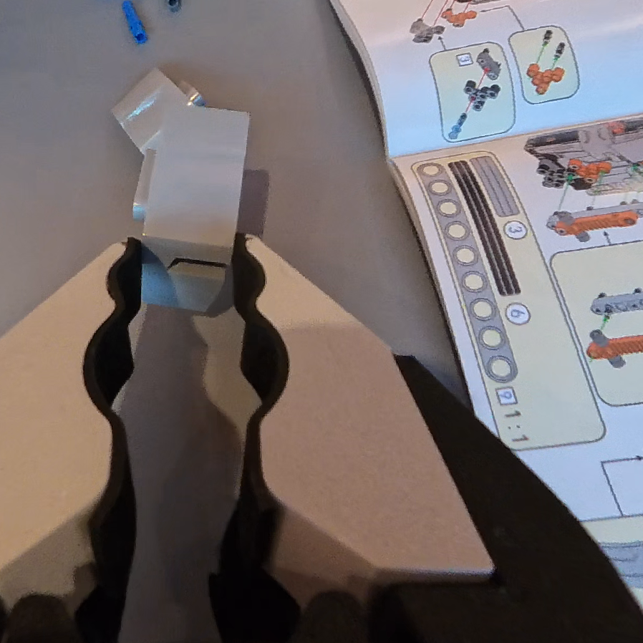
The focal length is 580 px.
So how far is the light grey curved building panel seen at (189, 193) from the open instruction booklet seen at (550, 51)? Measure in centimetres. Round it. Reply in plain English.
=> Straight line: 13 centimeters.
Quick one: how much further out is the open instruction booklet seen at (550, 51) than the light grey curved building panel seen at (189, 193)? Measure in centimetres. Round it. Reply in plain English.
=> By about 6 centimeters.
Which one is deeper in the image, the surface at (41, 577) or the surface at (387, 16)? Reply in plain English.
=> The surface at (387, 16) is further away.
What is the distance between the camera and the surface at (516, 581)? Measure in centimetres. Round it. Reply in plain English.
=> It's 7 centimeters away.
Looking at this photo, what's the depth of the surface at (162, 290)? Measure in centimetres. Round it. Reply in plain English.
=> Approximately 15 centimeters.
